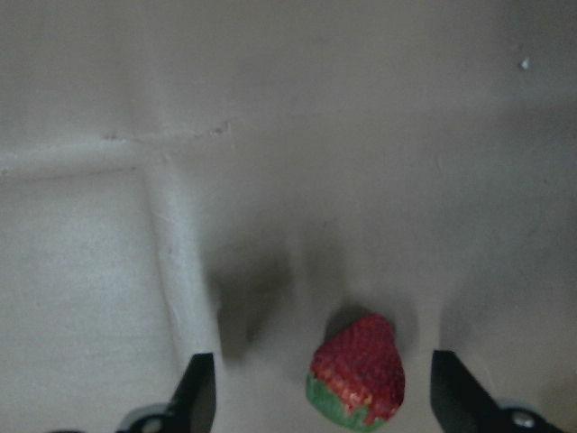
how far away is the spot at pixel x=302, y=87 from the camera in this shot
Options: 1.9 cm | 3.6 cm | 13.7 cm | 7.1 cm
-> 13.7 cm
Distance from camera to the spot at pixel x=235, y=101: does it exceed 6 cm?
Options: Yes | No
-> Yes
For this image, determine the depth of the spot at pixel x=413, y=140.
Options: 14.2 cm | 6.7 cm
-> 14.2 cm
Tell me how far it is between the spot at pixel x=413, y=140 and the spot at pixel x=361, y=92.
Options: 2.4 cm | 5.0 cm
-> 2.4 cm
Depth to the spot at pixel x=516, y=41, please.
Options: 7.2 cm | 13.6 cm
-> 13.6 cm
please estimate depth for the spot at pixel x=231, y=235
Options: 5.8 cm | 9.2 cm | 23.6 cm | 14.8 cm
-> 14.8 cm
Find the distance between the spot at pixel x=231, y=235 and the spot at pixel x=302, y=87.
Options: 18.0 cm | 10.0 cm | 5.6 cm | 32.1 cm
-> 5.6 cm
What's the camera depth reading for the spot at pixel x=361, y=92?
Options: 8.1 cm | 4.7 cm | 2.8 cm | 13.8 cm
-> 13.8 cm
